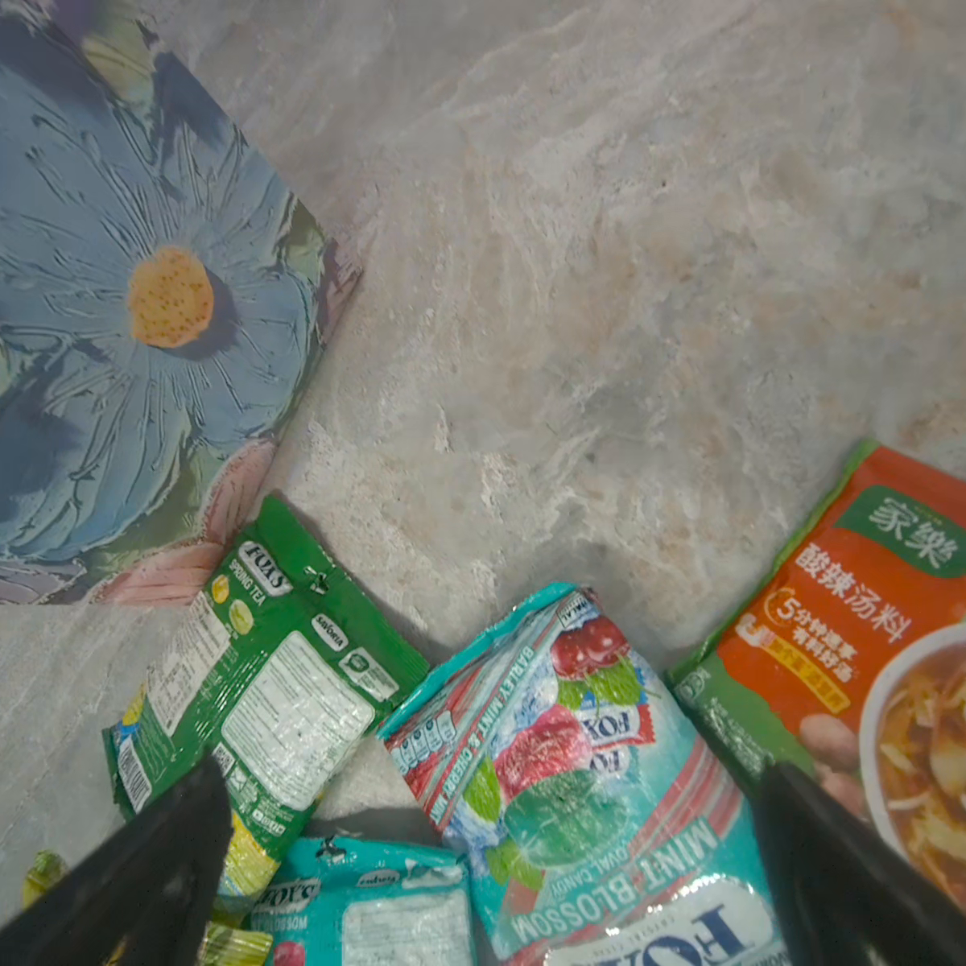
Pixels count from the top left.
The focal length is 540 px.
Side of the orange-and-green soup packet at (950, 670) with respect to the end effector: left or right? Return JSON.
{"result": "right"}

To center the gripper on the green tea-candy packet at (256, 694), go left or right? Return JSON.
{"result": "left"}

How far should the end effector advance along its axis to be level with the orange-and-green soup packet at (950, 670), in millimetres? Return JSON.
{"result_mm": 83}

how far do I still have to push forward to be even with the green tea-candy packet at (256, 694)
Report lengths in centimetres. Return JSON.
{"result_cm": 13.0}

